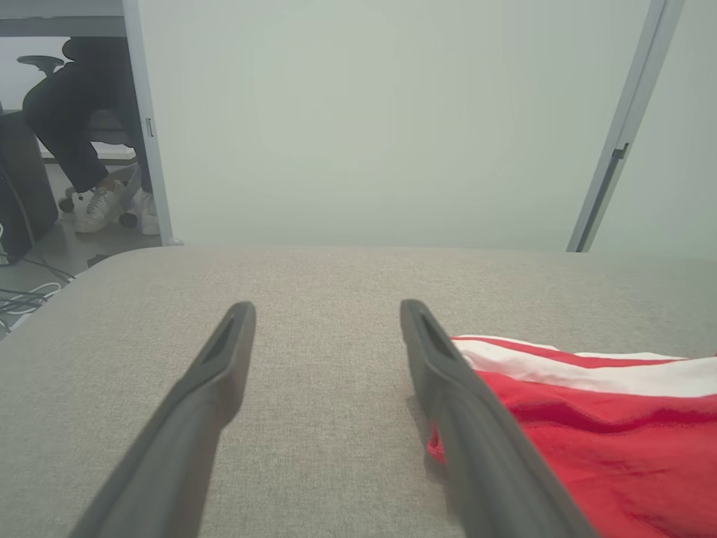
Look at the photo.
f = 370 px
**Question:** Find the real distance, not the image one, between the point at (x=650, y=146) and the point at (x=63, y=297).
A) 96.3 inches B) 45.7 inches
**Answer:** B

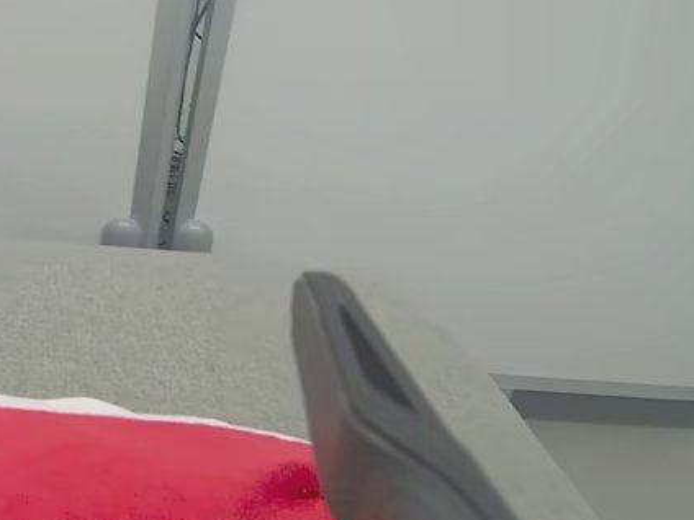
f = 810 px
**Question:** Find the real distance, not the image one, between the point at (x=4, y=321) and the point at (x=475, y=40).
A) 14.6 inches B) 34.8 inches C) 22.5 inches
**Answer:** C

